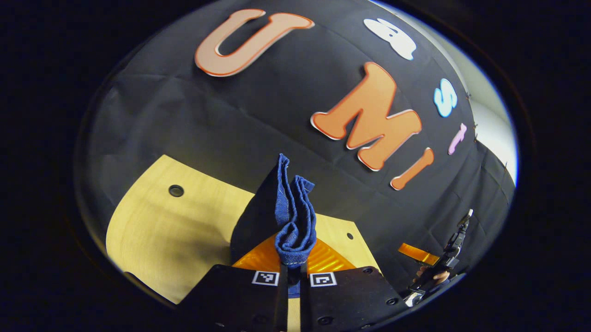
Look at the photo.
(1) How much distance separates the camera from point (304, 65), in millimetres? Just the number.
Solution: 271
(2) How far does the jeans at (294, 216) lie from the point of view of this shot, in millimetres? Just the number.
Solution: 128
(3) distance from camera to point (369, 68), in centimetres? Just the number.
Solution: 25.8
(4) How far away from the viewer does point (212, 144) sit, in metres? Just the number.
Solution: 0.421
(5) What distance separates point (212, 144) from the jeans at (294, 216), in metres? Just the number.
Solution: 0.423
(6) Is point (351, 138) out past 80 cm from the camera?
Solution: no
